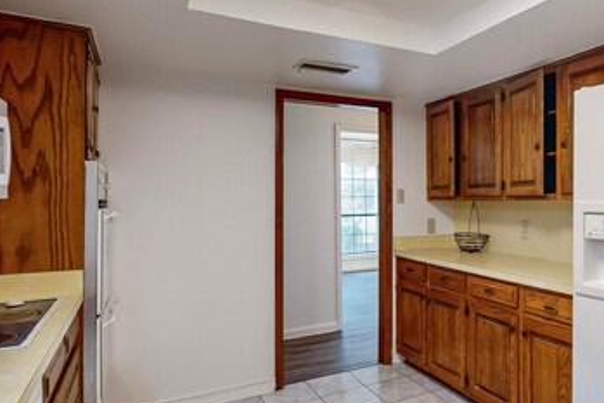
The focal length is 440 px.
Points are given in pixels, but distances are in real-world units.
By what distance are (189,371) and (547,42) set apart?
109 inches

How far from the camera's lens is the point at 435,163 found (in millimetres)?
3441

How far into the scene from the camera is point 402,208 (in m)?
3.47

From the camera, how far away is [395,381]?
10.0 feet

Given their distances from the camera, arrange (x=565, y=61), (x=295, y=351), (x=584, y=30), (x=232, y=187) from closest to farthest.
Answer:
(x=584, y=30) → (x=565, y=61) → (x=232, y=187) → (x=295, y=351)

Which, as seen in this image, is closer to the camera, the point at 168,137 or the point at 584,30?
the point at 584,30

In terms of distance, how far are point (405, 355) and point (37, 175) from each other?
2713 mm

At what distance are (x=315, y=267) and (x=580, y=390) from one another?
2.81m

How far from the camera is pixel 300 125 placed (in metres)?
4.20

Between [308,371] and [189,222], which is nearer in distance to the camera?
[189,222]

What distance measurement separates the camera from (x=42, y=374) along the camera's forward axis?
122 centimetres

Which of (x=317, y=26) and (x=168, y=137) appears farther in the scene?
(x=168, y=137)

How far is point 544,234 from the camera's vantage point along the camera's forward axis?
287 centimetres

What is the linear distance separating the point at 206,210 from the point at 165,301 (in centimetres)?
63

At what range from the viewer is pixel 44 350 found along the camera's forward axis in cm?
131

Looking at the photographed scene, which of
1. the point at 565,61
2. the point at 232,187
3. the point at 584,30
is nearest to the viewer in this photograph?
the point at 584,30

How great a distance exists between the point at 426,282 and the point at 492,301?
62cm

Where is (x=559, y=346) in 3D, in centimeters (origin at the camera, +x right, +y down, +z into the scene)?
(126, 71, 204)

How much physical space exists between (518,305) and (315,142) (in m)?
2.54

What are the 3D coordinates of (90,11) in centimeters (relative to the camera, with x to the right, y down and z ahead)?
(-89, -80, 191)

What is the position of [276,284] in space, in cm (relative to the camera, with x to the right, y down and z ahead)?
(-17, 58, 302)

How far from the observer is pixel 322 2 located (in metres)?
2.09

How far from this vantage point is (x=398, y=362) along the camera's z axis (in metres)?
3.39
